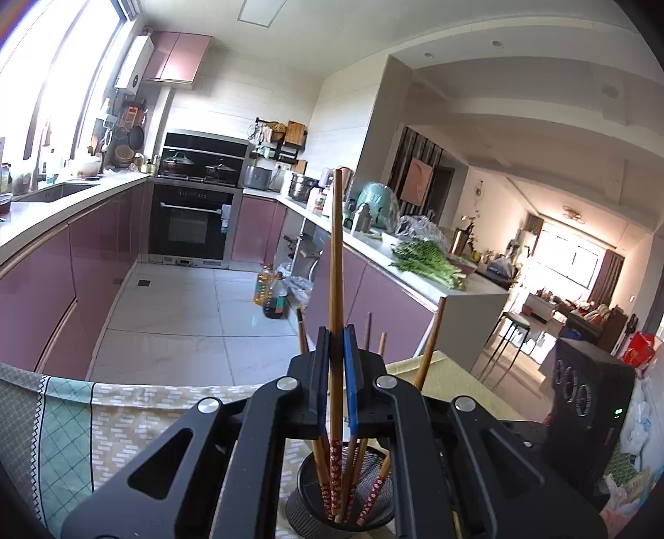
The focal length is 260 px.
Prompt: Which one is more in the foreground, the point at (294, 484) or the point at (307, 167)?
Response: The point at (294, 484).

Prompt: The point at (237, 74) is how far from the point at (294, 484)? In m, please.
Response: 3.12 metres.

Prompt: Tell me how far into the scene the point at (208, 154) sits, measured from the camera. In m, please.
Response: 2.12 metres.

